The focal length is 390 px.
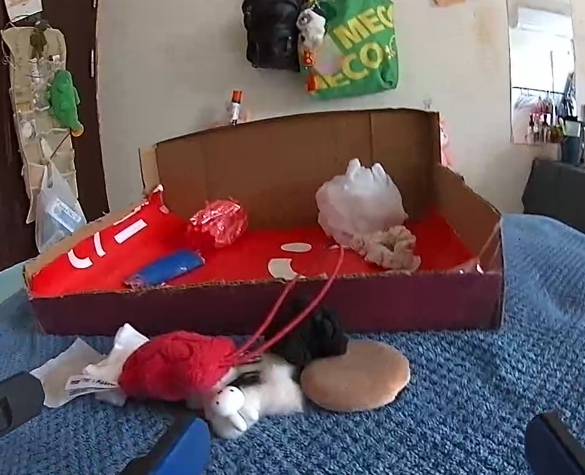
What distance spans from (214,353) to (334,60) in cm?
123.5

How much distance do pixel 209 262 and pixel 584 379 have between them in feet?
1.105

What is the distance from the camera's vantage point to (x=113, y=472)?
0.441 feet

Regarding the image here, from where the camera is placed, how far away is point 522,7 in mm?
1124

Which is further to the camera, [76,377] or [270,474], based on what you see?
[76,377]

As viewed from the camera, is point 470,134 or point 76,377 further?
point 470,134

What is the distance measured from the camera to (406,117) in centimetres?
41.5

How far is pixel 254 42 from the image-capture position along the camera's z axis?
1.245 metres

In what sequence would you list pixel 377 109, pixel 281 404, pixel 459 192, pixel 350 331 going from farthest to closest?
pixel 377 109 → pixel 459 192 → pixel 350 331 → pixel 281 404

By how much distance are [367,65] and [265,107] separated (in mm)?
426

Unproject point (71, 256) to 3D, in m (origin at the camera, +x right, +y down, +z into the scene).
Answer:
(-0.215, 0.008, 0.327)

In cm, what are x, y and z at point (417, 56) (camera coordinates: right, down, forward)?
(42.8, -69.8, 127.4)

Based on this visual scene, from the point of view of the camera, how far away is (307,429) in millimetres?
151

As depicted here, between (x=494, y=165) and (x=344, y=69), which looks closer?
(x=344, y=69)

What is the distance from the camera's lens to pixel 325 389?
0.167 meters

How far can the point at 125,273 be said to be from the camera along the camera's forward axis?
363 mm

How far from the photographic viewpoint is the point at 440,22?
3.997ft

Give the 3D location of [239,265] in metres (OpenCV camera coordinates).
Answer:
(-0.050, 0.026, 0.362)

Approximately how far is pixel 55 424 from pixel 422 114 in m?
0.444

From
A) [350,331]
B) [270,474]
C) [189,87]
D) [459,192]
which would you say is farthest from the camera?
[189,87]

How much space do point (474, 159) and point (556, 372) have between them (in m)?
1.352

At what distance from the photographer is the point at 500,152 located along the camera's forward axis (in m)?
1.301

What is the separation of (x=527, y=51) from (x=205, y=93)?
1.269m
